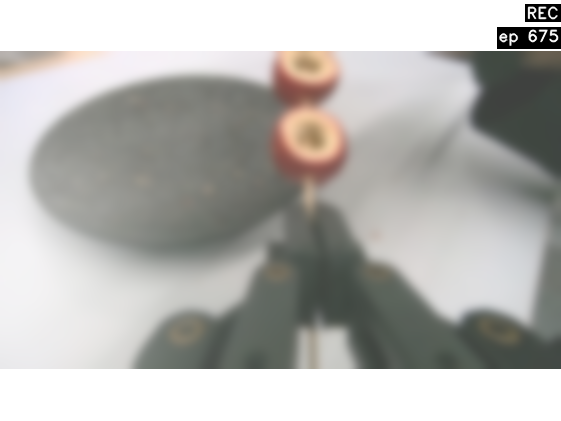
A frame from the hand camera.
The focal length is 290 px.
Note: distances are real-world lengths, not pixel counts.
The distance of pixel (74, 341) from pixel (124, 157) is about 0.132 metres.
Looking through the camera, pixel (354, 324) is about 0.072 metres away.
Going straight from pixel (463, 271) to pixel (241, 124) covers 0.206 metres.
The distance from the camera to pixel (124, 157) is 0.218 metres.
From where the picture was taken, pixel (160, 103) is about 0.269 metres away.
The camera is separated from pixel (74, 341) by 0.142 metres.
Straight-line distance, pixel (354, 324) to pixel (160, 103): 0.269 metres.
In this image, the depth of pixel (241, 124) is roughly 0.259 metres.
